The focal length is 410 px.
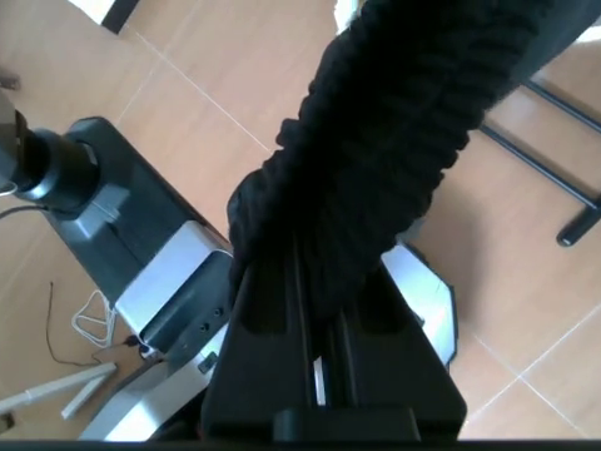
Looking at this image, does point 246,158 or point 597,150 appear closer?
point 597,150

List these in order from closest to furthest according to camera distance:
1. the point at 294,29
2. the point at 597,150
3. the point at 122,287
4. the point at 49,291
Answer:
the point at 122,287 → the point at 597,150 → the point at 294,29 → the point at 49,291

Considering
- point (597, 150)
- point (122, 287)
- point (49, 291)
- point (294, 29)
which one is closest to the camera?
point (122, 287)

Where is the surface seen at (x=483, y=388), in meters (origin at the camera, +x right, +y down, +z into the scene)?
(0.515, 0.461, 1.176)

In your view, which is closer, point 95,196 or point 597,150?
point 95,196

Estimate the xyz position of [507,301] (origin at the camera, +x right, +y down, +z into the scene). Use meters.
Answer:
(0.576, 0.211, 1.169)

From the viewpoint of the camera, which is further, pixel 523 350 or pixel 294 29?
pixel 294 29

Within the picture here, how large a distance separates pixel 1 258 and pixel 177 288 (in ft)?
6.546

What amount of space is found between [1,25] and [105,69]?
29.59 inches

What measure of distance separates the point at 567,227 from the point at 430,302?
1.523 feet

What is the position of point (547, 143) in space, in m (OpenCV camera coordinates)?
(0.676, -0.225, 1.153)

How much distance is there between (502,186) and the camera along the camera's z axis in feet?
3.889

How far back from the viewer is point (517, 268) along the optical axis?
116.4 centimetres

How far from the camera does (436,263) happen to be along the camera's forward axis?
4.038 feet

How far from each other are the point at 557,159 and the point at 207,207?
1096mm

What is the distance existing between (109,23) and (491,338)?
1.809 meters

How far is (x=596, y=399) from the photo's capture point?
109.3cm

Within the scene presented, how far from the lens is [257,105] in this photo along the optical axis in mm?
1430

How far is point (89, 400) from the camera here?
63.85 inches

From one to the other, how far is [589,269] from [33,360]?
2.206 m

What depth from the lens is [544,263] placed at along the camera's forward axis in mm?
1143

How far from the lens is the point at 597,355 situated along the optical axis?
1.096 meters

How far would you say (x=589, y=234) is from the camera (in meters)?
1.112
